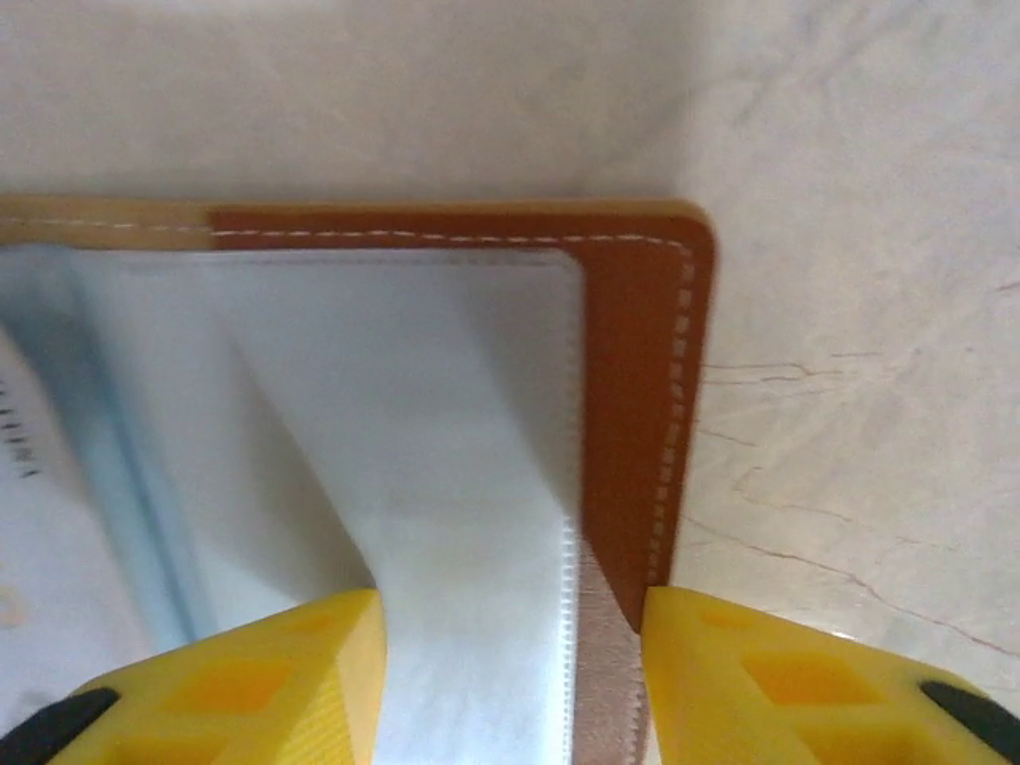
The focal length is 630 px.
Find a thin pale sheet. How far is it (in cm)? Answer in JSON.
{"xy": [309, 391], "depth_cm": 8.3}
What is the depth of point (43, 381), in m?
0.081
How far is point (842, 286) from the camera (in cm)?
7.5
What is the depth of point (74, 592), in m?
0.095
